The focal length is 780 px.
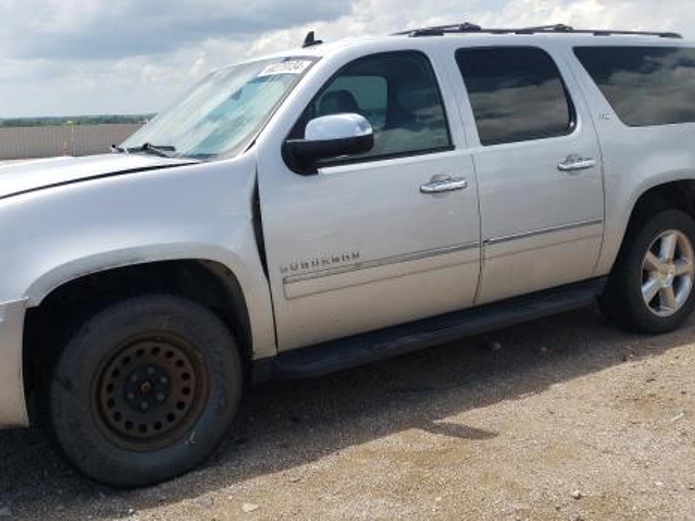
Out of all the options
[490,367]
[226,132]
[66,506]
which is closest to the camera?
[66,506]

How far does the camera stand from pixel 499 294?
4.47 metres

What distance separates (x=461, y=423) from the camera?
392 centimetres

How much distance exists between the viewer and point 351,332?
395 centimetres

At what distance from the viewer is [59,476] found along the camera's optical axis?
3.49 meters

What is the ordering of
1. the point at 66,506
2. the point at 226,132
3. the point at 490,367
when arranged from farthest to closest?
the point at 490,367
the point at 226,132
the point at 66,506

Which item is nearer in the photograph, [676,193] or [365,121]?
[365,121]

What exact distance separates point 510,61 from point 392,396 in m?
2.05

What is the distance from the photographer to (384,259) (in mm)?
3877

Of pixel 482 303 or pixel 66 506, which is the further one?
pixel 482 303

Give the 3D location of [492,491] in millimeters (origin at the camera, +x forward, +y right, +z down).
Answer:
(3206, 597, 956)

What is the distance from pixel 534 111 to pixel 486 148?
0.53 metres

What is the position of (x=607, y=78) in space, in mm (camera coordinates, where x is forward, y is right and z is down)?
(4944, 1623, -1139)

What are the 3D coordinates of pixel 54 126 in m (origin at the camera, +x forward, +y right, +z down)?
(44.71, -17.09, -7.85)

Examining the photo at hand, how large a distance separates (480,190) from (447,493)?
1685 millimetres

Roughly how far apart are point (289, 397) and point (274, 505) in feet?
4.12

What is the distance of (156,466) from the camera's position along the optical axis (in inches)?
131

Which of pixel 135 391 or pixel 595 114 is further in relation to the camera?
pixel 595 114

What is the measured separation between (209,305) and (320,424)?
894mm

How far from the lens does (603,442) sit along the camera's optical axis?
3.64m

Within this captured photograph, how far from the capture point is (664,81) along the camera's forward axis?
17.2 ft

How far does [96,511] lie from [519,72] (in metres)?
3.30

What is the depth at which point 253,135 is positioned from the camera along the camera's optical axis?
3661 millimetres
